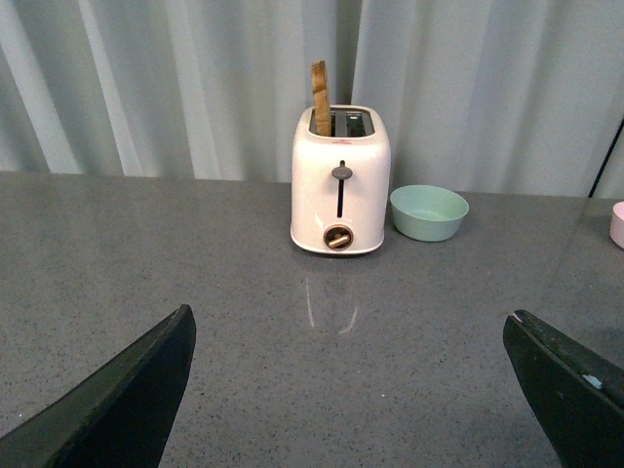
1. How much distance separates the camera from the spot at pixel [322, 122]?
About 20.5 inches.
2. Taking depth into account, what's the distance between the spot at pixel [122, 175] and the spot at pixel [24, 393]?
About 21.5 inches apart.
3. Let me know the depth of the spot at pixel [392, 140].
Somewhere near 28.3 inches.
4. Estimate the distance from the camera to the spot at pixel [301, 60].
The spot at pixel [301, 60] sits about 24.5 inches away.
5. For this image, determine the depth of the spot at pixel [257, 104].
28.1 inches from the camera.
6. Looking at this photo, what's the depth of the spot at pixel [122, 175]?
The depth is 32.0 inches.
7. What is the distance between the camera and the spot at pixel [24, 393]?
About 14.2 inches from the camera.
